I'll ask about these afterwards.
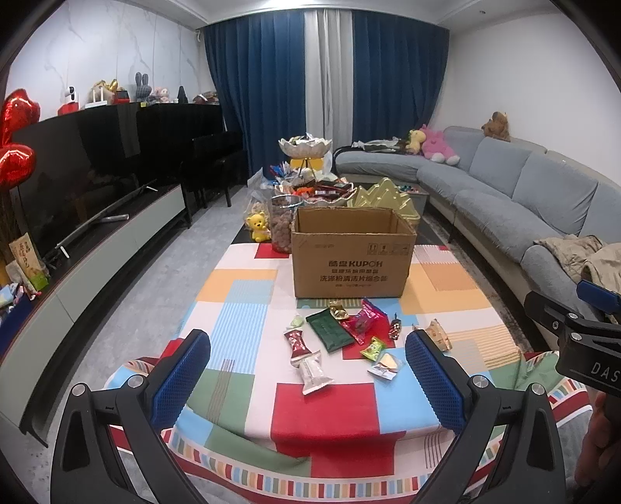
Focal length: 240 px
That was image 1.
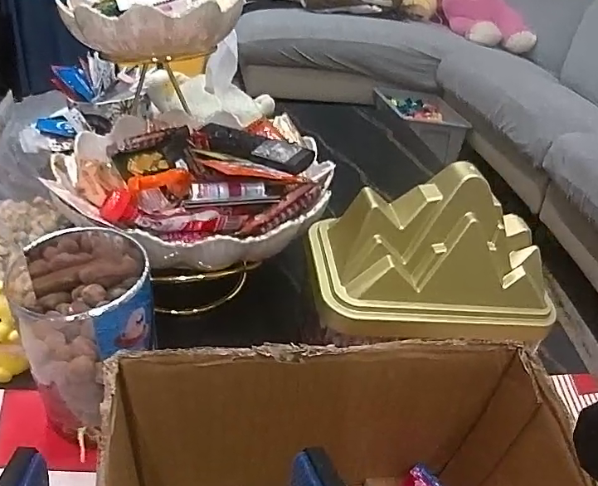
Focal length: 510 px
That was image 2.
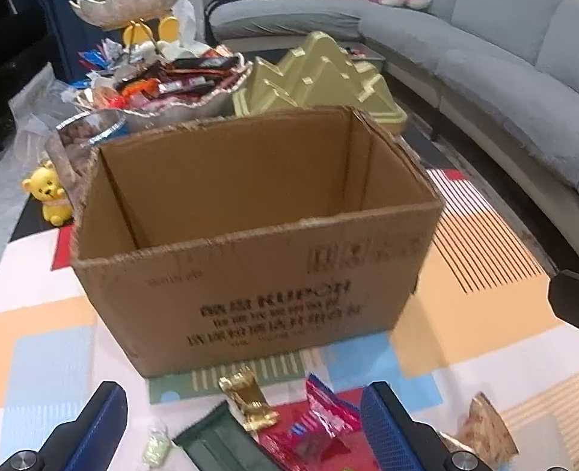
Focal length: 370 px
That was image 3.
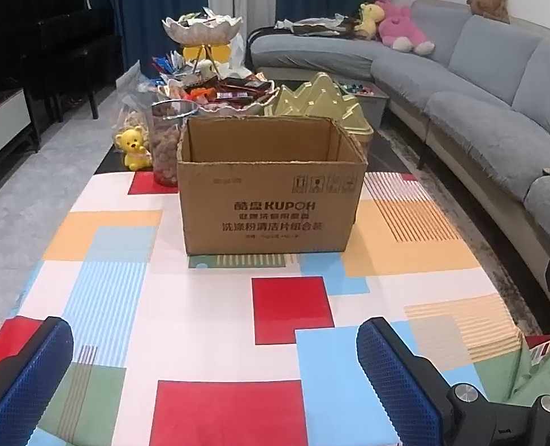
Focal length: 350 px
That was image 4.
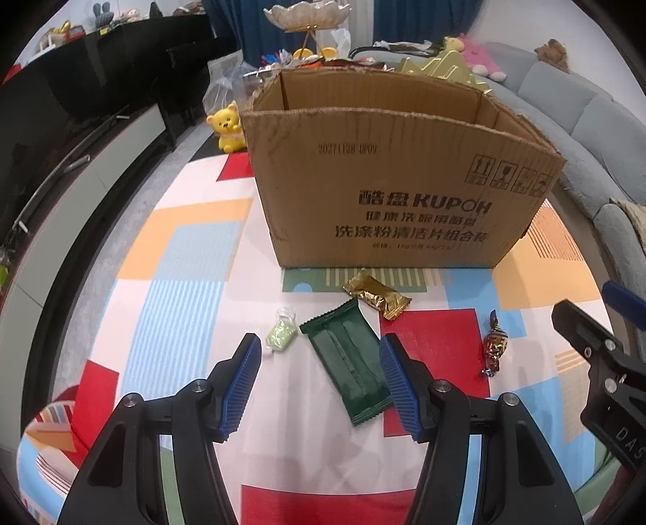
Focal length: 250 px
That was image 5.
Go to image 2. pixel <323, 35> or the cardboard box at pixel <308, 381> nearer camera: the cardboard box at pixel <308, 381>
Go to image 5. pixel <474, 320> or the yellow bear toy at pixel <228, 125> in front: pixel <474, 320>
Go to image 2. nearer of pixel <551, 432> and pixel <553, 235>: pixel <551, 432>
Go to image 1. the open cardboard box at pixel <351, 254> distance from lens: 42.7 cm
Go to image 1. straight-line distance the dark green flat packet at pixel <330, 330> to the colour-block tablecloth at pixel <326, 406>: 14.6 cm
